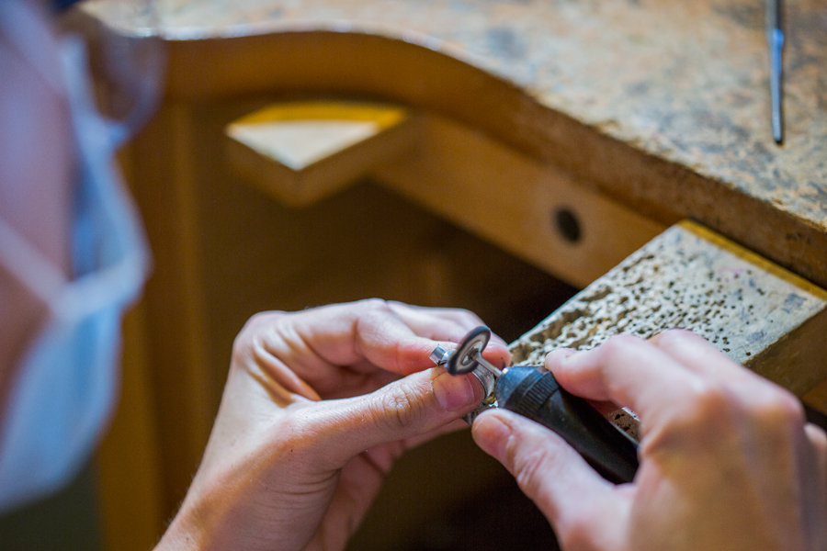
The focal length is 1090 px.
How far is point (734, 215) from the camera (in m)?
0.531
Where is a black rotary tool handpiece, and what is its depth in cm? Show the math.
Pixel: (546, 407)
Endpoints: (437, 346), (636, 466)
Size in the image = sqrt((636 - 437)^2 + (466 - 346)^2) = 232 px
True size: about 8.8 cm
Depth = focal length * true size / size in the image = 1090 * 8.8 / 232 = 41.3 cm
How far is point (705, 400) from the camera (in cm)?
35.3
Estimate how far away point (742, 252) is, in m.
0.528
